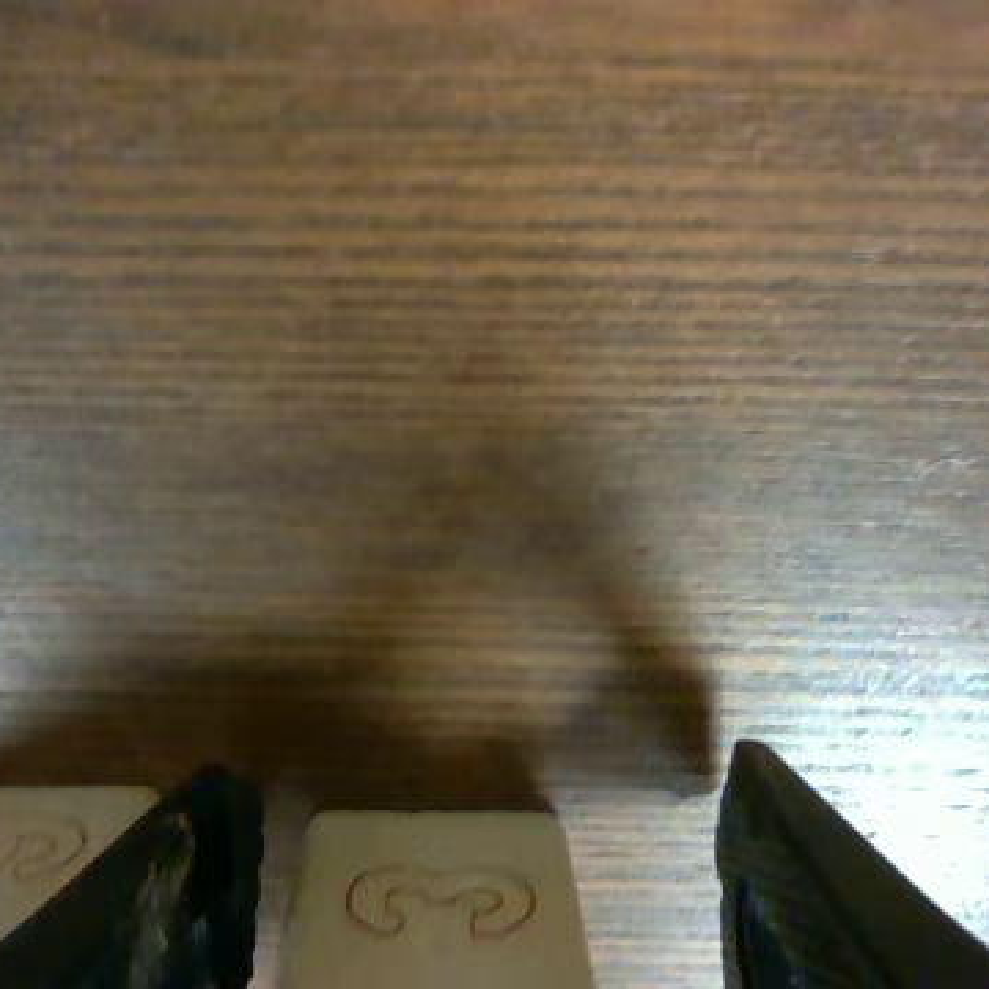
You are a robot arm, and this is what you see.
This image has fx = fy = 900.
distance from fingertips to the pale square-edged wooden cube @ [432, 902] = 0.012m.
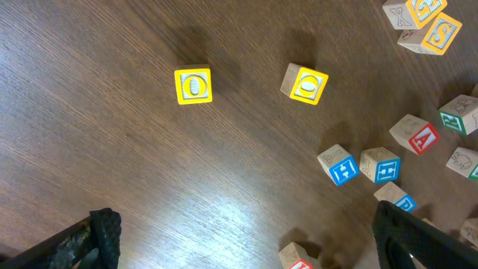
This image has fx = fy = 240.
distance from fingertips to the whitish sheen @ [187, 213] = 0.225m.
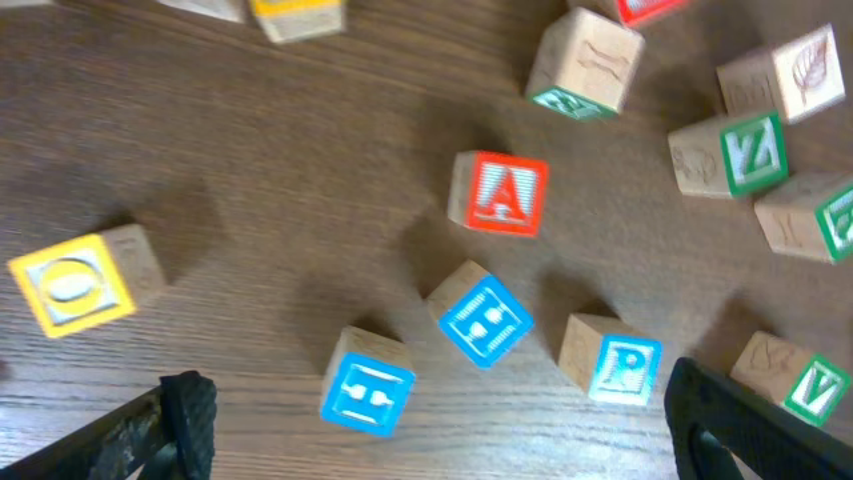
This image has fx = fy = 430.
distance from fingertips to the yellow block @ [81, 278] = 0.132m.
